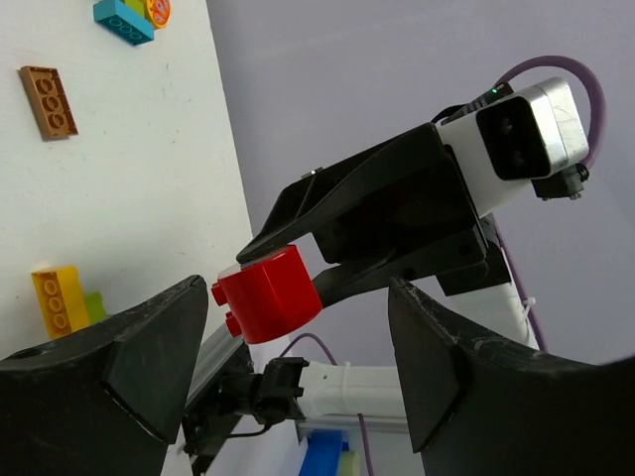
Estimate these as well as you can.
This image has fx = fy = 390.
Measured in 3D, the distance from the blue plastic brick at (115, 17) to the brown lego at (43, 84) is 13.3 centimetres.
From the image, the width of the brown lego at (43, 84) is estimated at 3.4 centimetres.
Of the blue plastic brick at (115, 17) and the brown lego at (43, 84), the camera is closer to the brown lego.
